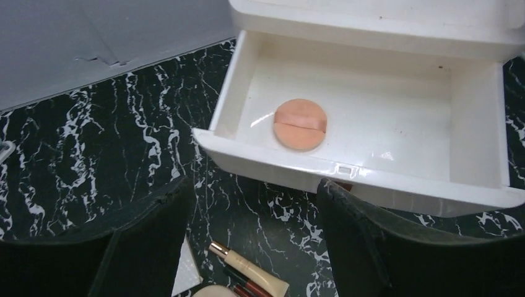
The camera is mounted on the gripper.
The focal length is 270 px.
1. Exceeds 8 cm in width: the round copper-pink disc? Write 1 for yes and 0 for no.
0
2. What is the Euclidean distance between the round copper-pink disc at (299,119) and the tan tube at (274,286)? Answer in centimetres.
24.0 cm.
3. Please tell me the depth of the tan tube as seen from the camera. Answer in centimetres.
37.3 cm.
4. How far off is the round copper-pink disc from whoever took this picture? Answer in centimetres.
28.6 cm.
